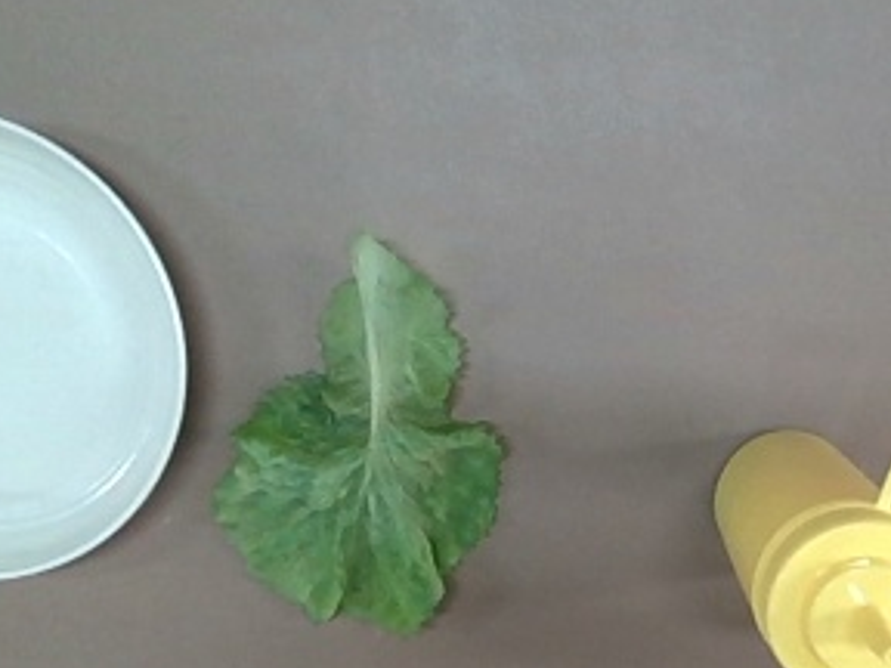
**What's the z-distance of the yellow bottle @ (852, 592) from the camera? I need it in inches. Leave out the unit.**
14.7

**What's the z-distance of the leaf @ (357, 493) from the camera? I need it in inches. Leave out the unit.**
20.5

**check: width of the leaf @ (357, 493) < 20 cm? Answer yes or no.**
yes

